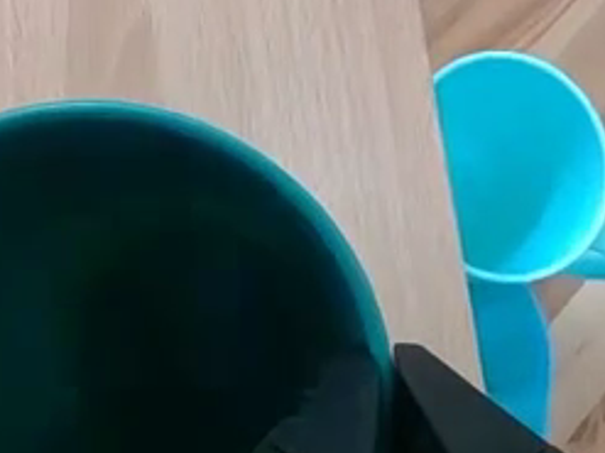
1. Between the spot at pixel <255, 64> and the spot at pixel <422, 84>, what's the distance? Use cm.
Somewhere around 4.9 centimetres.
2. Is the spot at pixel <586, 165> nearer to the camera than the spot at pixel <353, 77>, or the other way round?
The spot at pixel <353, 77> is nearer.
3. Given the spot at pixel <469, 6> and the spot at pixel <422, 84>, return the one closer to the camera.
The spot at pixel <422, 84> is nearer the lens.
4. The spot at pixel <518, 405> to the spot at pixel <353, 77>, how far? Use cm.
Best guess: 19.2 centimetres.
